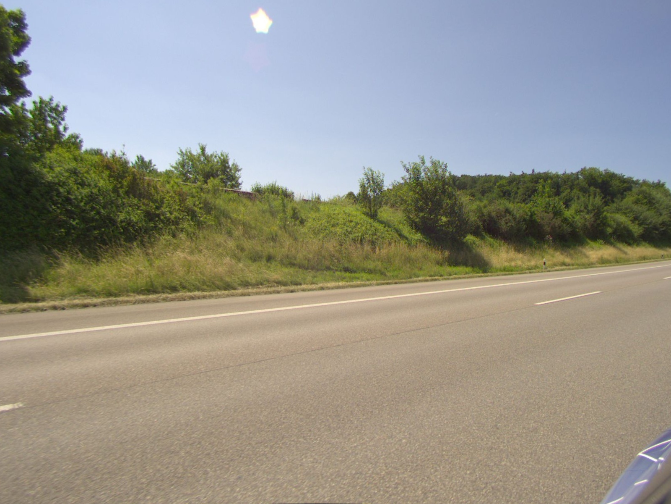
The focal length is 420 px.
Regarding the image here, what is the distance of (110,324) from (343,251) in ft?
53.8

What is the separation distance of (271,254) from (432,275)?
1000cm

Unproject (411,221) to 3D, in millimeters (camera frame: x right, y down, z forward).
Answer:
(5769, -2207, 32117)

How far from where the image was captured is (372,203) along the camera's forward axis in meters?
30.5

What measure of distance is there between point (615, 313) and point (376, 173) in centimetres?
2158

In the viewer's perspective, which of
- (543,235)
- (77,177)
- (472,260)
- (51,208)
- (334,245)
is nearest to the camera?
(51,208)

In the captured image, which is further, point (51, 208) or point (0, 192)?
point (51, 208)

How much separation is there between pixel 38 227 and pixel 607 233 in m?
74.7

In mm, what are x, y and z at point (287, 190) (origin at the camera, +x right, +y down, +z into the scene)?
(-3311, -4027, 28238)

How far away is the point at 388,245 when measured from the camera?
2658cm

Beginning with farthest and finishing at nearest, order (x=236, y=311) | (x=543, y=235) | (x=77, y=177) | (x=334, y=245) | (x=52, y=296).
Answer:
(x=543, y=235) > (x=334, y=245) > (x=77, y=177) > (x=52, y=296) > (x=236, y=311)

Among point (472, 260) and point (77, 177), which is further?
point (472, 260)

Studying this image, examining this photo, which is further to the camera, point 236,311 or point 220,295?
point 220,295

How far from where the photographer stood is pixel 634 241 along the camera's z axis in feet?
243

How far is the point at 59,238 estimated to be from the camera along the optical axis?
14.8 metres

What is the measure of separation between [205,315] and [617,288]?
15602mm

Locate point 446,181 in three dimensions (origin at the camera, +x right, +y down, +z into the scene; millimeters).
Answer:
(8370, -5128, 31981)

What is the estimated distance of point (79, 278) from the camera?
12.9m

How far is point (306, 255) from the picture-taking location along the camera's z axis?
71.2 ft

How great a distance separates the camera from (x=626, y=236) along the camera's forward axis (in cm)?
7417

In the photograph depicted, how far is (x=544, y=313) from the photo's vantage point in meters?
9.96

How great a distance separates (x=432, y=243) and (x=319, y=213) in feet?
29.5

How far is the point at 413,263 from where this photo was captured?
26515 millimetres
